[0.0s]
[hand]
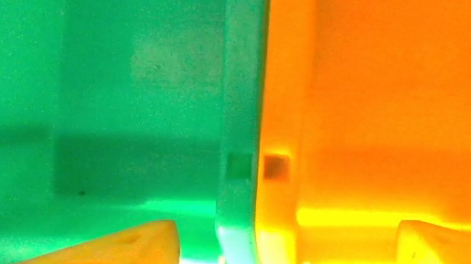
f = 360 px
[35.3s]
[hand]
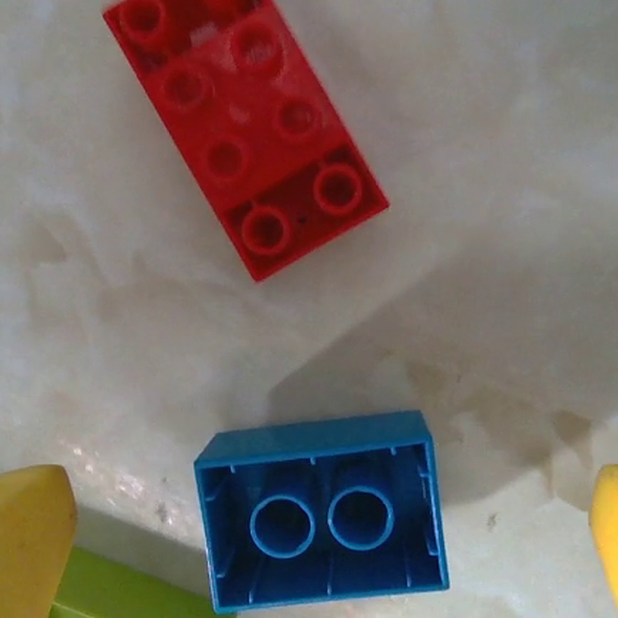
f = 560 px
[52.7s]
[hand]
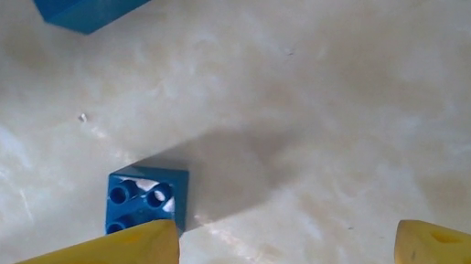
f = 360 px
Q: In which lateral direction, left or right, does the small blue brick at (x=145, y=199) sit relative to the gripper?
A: Left.
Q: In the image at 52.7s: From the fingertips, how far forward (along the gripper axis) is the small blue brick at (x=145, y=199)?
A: 2.1 inches.
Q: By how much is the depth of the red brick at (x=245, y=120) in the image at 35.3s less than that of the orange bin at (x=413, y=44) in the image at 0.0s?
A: 2.1 inches.
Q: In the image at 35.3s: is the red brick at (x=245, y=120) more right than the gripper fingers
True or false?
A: False.
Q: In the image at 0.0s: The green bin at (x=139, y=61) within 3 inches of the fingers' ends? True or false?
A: False.
